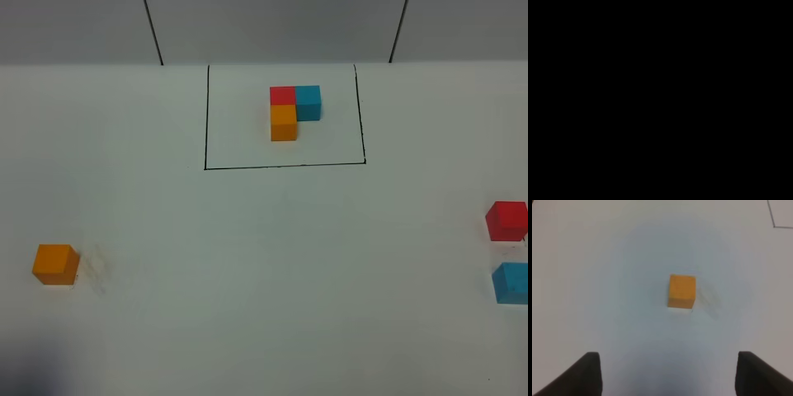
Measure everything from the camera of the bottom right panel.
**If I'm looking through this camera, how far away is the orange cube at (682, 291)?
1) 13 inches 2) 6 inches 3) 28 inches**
1

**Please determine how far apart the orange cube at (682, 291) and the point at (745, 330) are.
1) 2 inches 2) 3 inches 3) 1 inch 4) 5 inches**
4

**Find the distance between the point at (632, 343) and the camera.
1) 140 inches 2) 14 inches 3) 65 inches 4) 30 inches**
2

